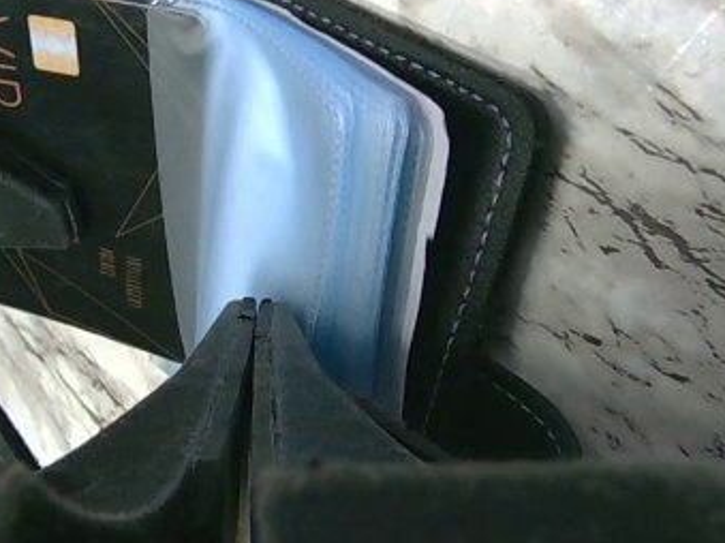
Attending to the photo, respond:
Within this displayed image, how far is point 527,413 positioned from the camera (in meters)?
0.12

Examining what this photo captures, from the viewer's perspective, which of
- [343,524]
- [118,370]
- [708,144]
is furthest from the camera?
[118,370]

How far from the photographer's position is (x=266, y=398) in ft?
0.33

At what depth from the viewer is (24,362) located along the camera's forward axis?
300mm

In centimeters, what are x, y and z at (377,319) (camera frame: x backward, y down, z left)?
(-12.1, 0.7, -0.2)

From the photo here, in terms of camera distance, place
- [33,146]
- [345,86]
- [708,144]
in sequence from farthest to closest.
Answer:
[33,146] → [345,86] → [708,144]

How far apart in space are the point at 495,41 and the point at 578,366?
0.143 feet

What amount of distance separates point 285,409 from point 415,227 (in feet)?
0.10

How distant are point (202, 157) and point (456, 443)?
0.06 meters

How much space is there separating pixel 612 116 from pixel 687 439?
1.59 inches

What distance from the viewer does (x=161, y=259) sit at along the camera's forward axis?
16.5cm

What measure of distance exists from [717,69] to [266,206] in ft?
0.23

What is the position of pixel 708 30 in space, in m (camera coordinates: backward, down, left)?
(-0.086, -0.024, -0.035)

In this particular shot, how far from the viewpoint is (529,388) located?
0.12m

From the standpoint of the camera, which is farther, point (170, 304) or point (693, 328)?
point (170, 304)

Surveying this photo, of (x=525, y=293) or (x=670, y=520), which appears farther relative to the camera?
(x=525, y=293)

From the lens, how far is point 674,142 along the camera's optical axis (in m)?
0.09

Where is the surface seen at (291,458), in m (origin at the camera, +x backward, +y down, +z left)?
(-0.081, 0.018, 0.007)

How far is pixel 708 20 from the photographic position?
85 millimetres

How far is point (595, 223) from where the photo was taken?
4.08 inches

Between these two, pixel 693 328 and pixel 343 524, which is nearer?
pixel 343 524

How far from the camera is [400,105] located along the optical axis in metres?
0.10
